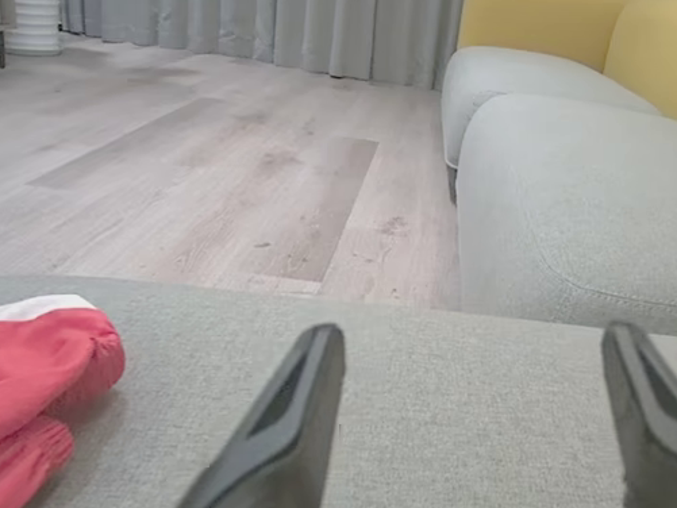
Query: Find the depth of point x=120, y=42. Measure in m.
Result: Roughly 3.833 meters.
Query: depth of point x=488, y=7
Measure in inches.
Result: Roughly 106.1 inches.
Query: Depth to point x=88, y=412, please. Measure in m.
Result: Roughly 0.311 meters.
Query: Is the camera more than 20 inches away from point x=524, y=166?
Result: Yes.
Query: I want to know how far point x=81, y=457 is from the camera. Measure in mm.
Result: Roughly 283 millimeters.
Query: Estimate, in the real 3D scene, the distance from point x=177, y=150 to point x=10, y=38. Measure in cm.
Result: Roughly 146.7 centimeters.
